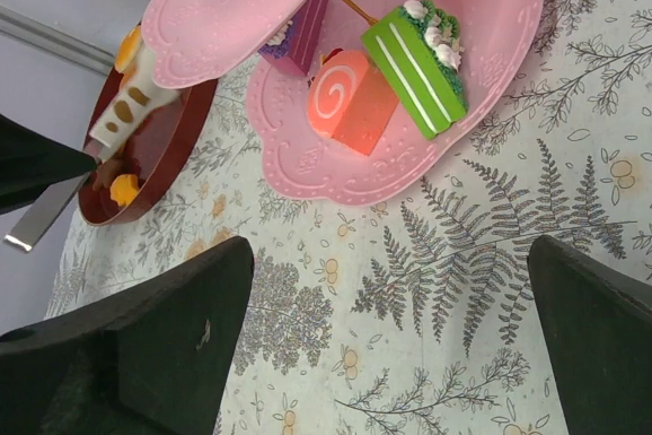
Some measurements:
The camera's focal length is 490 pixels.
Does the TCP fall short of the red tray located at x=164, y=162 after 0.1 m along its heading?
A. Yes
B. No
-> A
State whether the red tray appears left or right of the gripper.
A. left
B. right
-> A
